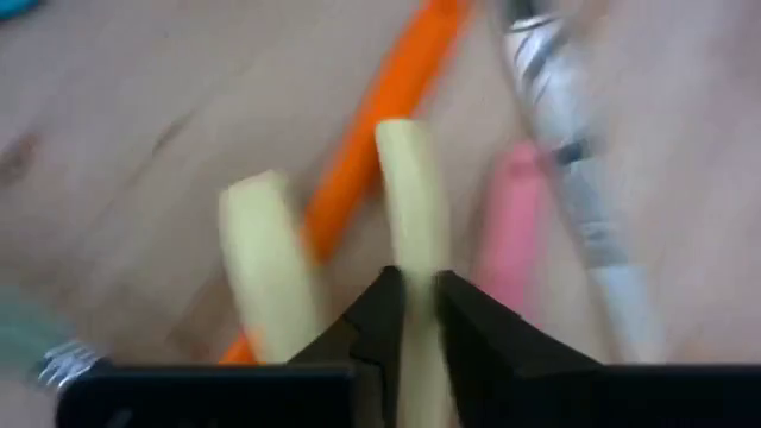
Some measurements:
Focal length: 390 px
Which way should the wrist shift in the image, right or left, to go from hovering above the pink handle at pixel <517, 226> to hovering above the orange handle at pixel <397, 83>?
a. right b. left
b

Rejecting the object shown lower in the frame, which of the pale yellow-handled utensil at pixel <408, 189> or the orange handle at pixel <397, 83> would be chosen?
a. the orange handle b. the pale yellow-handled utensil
a

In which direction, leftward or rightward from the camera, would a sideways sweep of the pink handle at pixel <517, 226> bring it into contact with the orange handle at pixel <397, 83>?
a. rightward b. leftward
b

